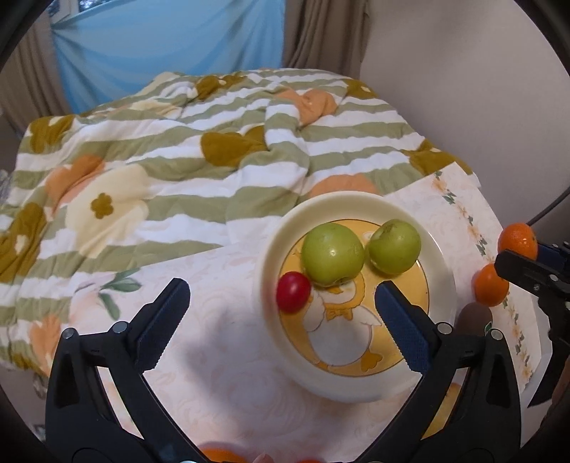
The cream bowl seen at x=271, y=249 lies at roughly 18.4 cm from the camera.
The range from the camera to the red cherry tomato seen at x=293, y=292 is 16.6 cm.
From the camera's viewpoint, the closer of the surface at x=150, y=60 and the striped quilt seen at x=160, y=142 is the striped quilt seen at x=160, y=142.
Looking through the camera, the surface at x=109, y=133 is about 47.7 cm away.
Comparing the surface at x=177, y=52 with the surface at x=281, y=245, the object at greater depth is the surface at x=177, y=52.
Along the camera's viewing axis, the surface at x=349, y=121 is 69.2 cm out.
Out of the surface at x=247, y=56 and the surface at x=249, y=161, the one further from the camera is the surface at x=247, y=56.
